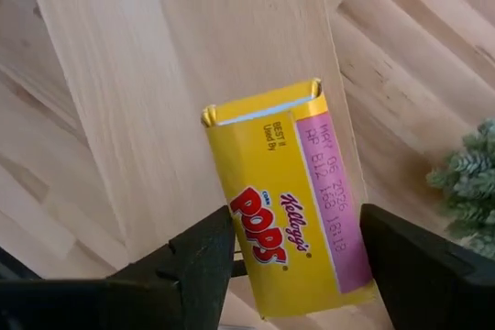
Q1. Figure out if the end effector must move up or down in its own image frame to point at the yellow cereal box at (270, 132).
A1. up

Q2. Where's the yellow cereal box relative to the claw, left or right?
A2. left

